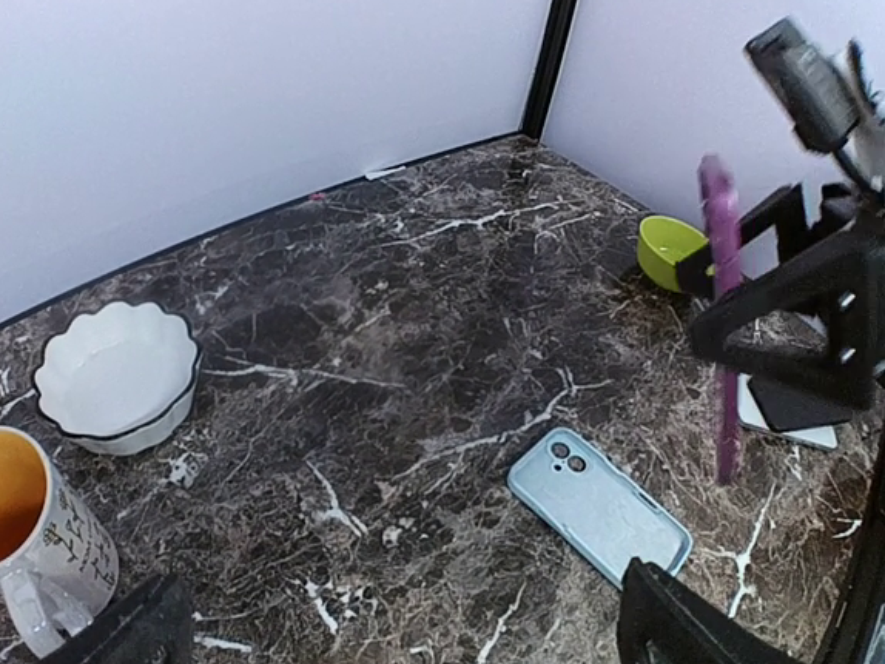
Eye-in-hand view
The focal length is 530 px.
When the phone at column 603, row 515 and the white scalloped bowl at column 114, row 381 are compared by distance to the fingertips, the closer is the phone.
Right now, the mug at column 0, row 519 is 30 cm from the gripper tips.
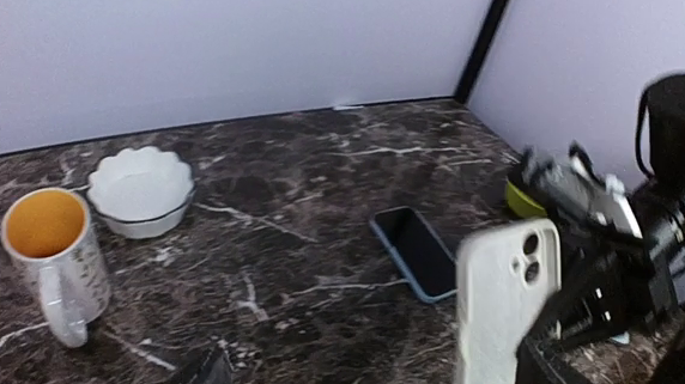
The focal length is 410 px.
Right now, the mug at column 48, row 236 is 39 cm from the gripper tips.
